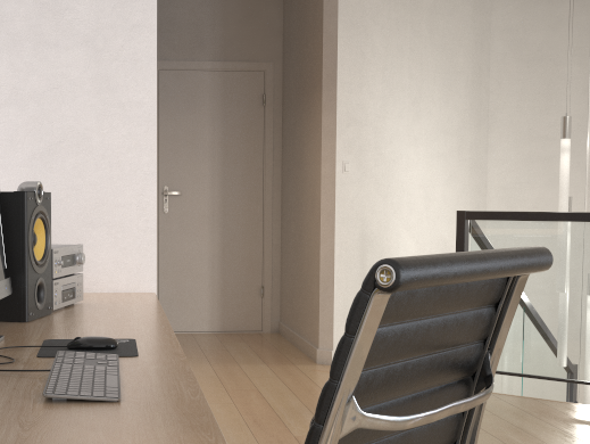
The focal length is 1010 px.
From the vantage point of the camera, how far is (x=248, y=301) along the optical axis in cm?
801

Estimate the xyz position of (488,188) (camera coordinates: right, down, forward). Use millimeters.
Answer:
(1543, -264, 8338)

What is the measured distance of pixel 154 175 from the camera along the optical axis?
10.9 feet

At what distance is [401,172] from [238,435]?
10.3 feet

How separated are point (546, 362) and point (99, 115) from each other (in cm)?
320

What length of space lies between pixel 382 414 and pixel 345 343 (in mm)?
119

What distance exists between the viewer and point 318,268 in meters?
6.59

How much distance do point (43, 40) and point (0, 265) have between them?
1152 mm

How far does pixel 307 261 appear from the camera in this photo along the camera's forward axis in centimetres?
696

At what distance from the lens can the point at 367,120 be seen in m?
6.78

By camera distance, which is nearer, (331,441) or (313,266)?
(331,441)

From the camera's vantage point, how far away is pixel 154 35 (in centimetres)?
330

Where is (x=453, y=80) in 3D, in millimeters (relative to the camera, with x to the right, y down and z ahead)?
(1173, -1056, 7791)

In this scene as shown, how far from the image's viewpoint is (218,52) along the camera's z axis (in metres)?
7.92

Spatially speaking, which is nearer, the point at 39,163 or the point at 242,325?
the point at 39,163

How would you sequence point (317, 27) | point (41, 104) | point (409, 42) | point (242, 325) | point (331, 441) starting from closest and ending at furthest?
1. point (331, 441)
2. point (41, 104)
3. point (317, 27)
4. point (409, 42)
5. point (242, 325)

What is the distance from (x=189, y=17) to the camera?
7.87 metres

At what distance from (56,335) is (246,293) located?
18.9 ft

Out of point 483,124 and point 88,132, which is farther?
point 483,124

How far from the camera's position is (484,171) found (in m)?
8.30

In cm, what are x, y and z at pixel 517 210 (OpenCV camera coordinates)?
(179, -9, 839)

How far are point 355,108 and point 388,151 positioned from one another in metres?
0.51

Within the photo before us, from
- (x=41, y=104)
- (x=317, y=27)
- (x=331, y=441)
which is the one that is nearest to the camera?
(x=331, y=441)
